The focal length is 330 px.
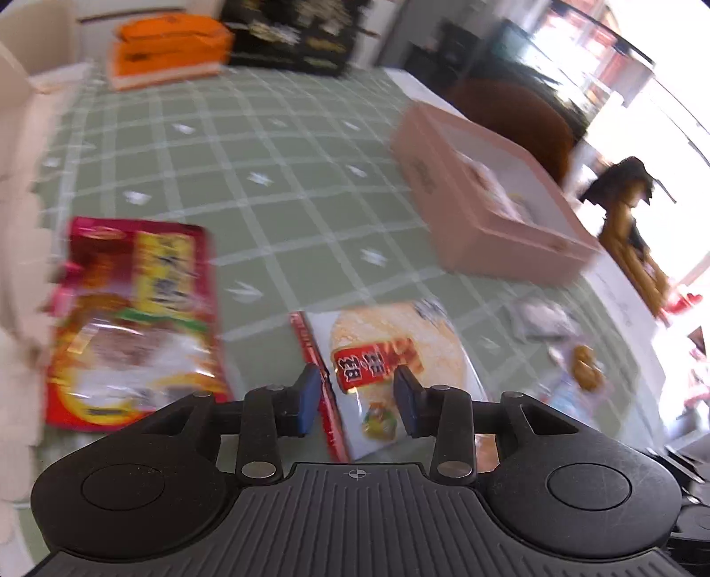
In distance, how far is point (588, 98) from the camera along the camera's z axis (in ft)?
4.806

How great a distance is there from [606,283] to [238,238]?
0.513m

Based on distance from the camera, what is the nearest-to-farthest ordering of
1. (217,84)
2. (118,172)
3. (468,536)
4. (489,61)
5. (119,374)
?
(468,536) → (119,374) → (118,172) → (217,84) → (489,61)

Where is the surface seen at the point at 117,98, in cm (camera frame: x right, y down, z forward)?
(-26.7, -21.9, 25.2)

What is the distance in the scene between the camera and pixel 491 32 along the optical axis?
1.592m

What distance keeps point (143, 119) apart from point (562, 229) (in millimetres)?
482

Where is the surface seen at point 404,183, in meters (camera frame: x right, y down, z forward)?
(0.050, -0.113, 0.325)

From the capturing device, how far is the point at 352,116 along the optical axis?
1.264 ft

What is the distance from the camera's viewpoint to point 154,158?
22.2 cm

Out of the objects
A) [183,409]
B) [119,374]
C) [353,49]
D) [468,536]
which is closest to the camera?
[468,536]

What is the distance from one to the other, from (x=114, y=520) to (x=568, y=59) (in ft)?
10.651

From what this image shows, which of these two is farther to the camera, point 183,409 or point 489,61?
point 489,61

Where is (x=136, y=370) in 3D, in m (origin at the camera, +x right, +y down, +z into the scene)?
(-0.104, 0.036, 0.130)

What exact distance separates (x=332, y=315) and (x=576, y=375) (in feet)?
0.813

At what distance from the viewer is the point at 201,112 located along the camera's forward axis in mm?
280

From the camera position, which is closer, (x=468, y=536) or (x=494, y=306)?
(x=468, y=536)

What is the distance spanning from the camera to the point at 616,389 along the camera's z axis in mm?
276

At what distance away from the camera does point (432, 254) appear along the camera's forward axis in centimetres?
27.3

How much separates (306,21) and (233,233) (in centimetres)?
40.6

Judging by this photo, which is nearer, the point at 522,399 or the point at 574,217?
the point at 522,399

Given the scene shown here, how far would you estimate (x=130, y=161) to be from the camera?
0.688ft

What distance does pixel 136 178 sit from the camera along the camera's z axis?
0.203 meters

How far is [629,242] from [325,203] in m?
2.070
